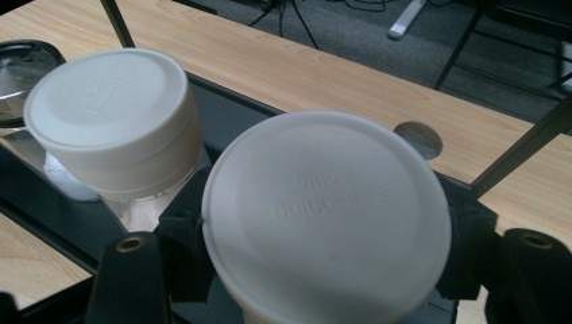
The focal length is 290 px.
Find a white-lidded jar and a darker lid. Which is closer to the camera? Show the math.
White-lidded jar: pixel (327, 216), depth ~ 7.2 cm
Darker lid: pixel (20, 66), depth ~ 16.1 cm
Comparison: 7.2 < 16.1
Closer to the camera: white-lidded jar
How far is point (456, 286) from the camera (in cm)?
7.6
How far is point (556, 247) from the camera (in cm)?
6.2
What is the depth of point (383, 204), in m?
0.074
